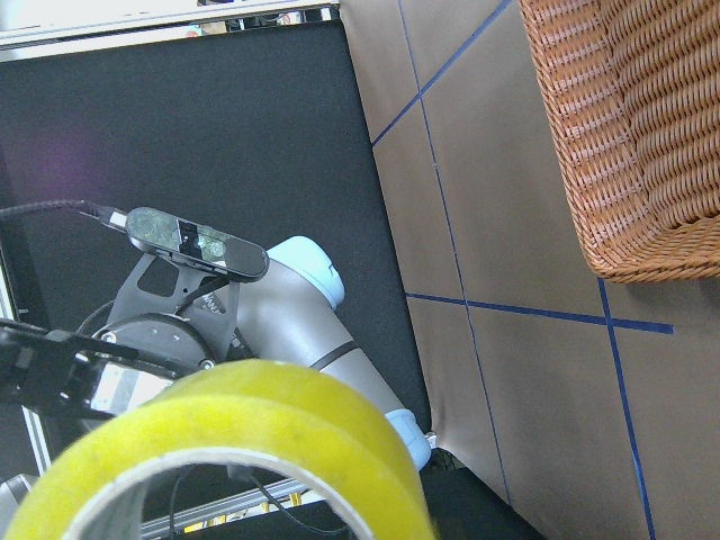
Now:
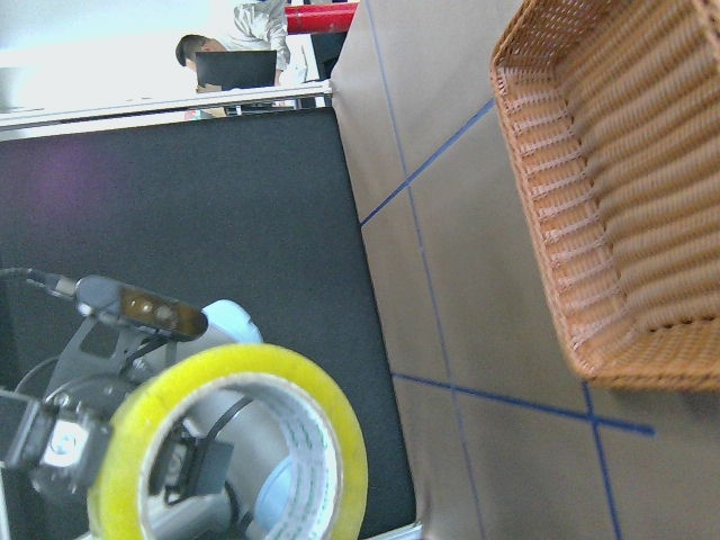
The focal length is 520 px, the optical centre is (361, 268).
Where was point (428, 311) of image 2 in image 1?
[441, 227]
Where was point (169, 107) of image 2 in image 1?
[167, 22]
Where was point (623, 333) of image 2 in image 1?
[644, 232]
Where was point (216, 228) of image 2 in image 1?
[225, 151]
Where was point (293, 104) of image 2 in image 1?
[297, 17]
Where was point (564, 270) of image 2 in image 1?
[584, 169]
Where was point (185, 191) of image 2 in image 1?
[191, 113]
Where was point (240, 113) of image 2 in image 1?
[243, 27]
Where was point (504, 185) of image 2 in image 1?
[523, 86]
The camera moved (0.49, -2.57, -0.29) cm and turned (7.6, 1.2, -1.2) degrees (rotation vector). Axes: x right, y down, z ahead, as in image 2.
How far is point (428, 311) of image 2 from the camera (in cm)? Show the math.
Same point in image 1: (441, 227)
Lens distortion: small
With the camera's turn undone = (441, 227) rotated by (-7.6, -1.2, 1.2) degrees = (430, 298)
Disparity in y = 298 - 311 = -13 px
Pixels from centre = 298 - 268 = 30 px
Depth = (focal length * move down - pixels from centre * move ahead) / disparity = (520 * (-2.57) - 30 * (-0.29)) / (-13) = (-1336.4 - (-8.7)) / (-13) = -1327.7 / (-13) = 102.1 cm
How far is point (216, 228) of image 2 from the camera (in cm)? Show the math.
Same point in image 1: (225, 151)
Lens distortion: small
With the camera's turn undone = (225, 151) rotated by (-7.6, -1.2, 1.2) degrees = (218, 218)
Disparity in y = 218 - 228 = -10 px
Pixels from centre = 218 - 268 = -50 px
Depth = (focal length * move down - pixels from centre * move ahead) / disparity = (520 * (-2.57) - (-50) * (-0.29)) / (-10) = (-1336.4 - 14.5) / (-10) = -1350.9 / (-10) = 135.1 cm
